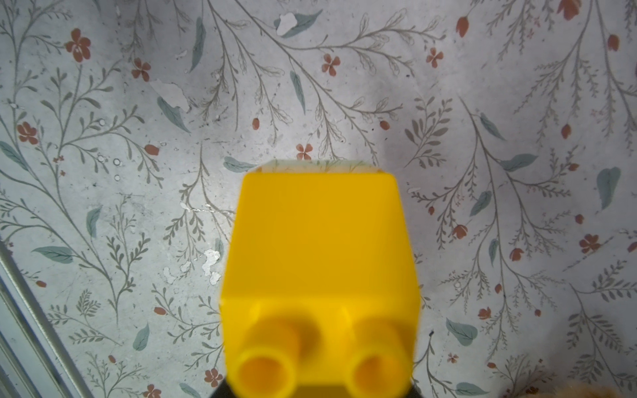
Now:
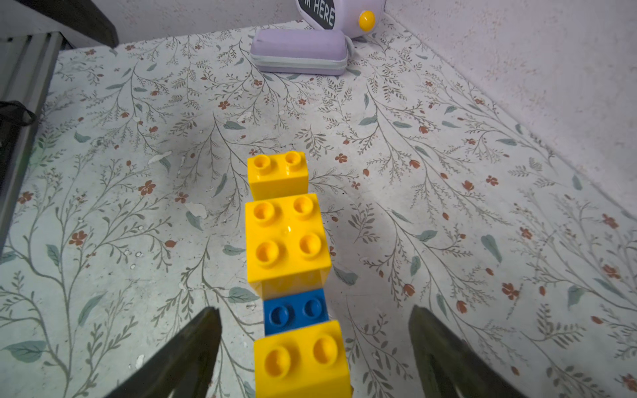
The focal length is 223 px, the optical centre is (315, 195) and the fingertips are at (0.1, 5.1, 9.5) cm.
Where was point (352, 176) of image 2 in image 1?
[433, 36]
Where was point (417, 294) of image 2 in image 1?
[468, 237]
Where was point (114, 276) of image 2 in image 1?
[100, 188]
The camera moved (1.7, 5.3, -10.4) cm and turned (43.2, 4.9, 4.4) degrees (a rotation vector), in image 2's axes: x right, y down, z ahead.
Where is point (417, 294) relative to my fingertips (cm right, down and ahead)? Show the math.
In image 1: (468, 237)
Lens distortion: small
With the camera's turn undone = (468, 237) rotated by (-43.2, -4.9, -4.4) degrees = (532, 460)
Parallax in y = 460 − 294 = 166 px
Pixels from centre = 460 − 195 = 265 px
Depth = (focal length × move down − pixels from centre × move ahead) / parallax = (223 × 5.3 − 265 × (-10.4)) / 166 = (1181.9 − (-2756)) / 166 = 3937.9 / 166 = 23.7 cm
Right of the camera ≈ 10.8 cm
Down from the camera ≈ 9.9 cm
Offset = (right, down, depth) − fingertips = (10.8, 9.9, 23.7) − (0.1, 5.1, 9.5) = (10.7, 4.8, 14.2) cm
Would the fingertips close on that exact spot? no
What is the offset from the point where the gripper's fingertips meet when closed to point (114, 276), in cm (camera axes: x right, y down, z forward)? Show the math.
In image 1: (100, 188)
Lens distortion: small
With the camera's turn undone = (100, 188) rotated by (-43.2, -4.9, -4.4) degrees = (-34, 437)
Parallax in y = 437 − 276 = 161 px
Pixels from centre = 437 − 195 = 242 px
Depth = (focal length × move down − pixels from centre × move ahead) / parallax = (223 × 5.3 − 242 × (-10.4)) / 161 = (1181.9 − (-2516.8)) / 161 = 3698.7 / 161 = 23.0 cm
Right of the camera ≈ -20.9 cm
Down from the camera ≈ 7.8 cm
Offset = (right, down, depth) − fingertips = (-20.9, 7.8, 23.0) − (0.1, 5.1, 9.5) = (-21.0, 2.7, 13.5) cm
Would the fingertips close on that exact spot? no
